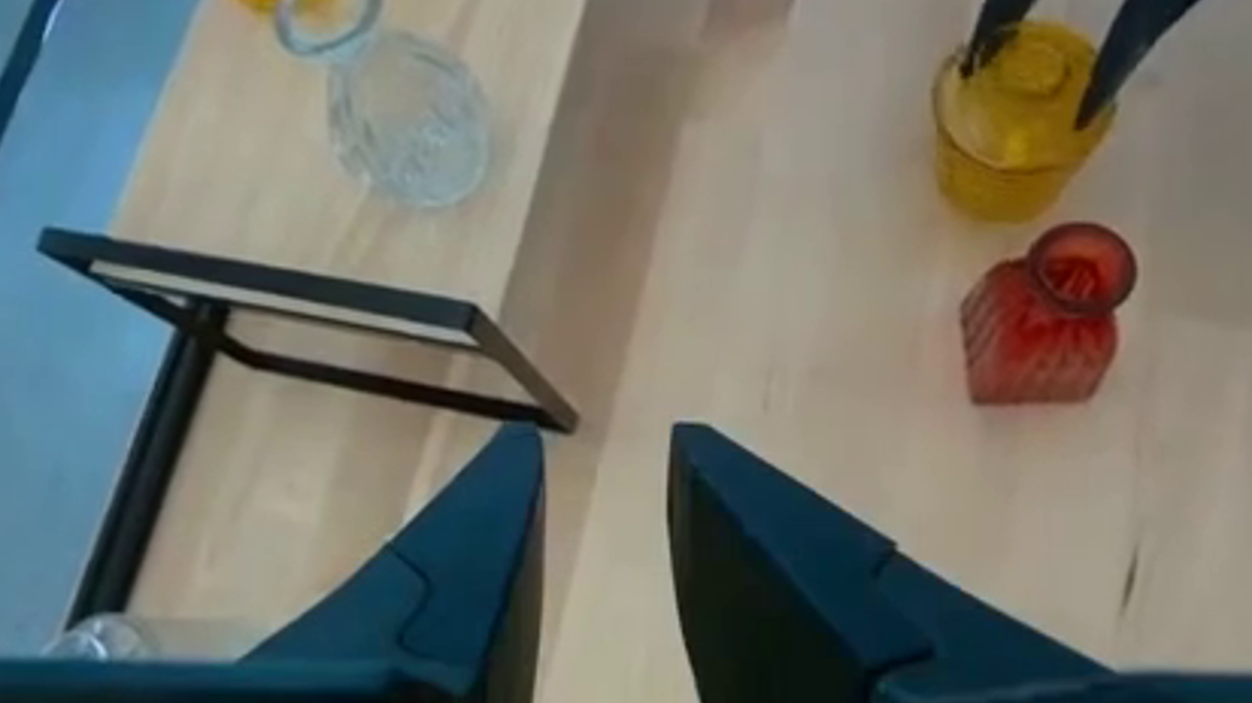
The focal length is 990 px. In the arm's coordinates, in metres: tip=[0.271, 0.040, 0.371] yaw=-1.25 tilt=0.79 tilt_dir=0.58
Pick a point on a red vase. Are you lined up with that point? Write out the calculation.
Red vase: at (1035, 313)
Spot straight below the gripper: (747, 654)
Gap right in the image ~ 0.127 m
Gap up in the image ~ 0.120 m
Image right, in the arm's axes = (cos(yaw), sin(yaw)) = (cos(-1.25), sin(-1.25)) = (0.315, -0.949)
Image up, in the arm's axes = (-sin(yaw), cos(yaw)) = (0.949, 0.315)
Move = gap right * image right + gap up * image up = 0.127 * (0.315, -0.949) + 0.120 * (0.949, 0.315) = (0.154, -0.083) m
Goal = tip + move = (0.271, 0.040) + (0.154, -0.083) = (0.425, -0.043) m
Distance to move = sqrt(0.154**2 + (-0.083)**2) = 0.175 m
Lined up (within 0.02 m)? 0.175 >= 0.02, so no
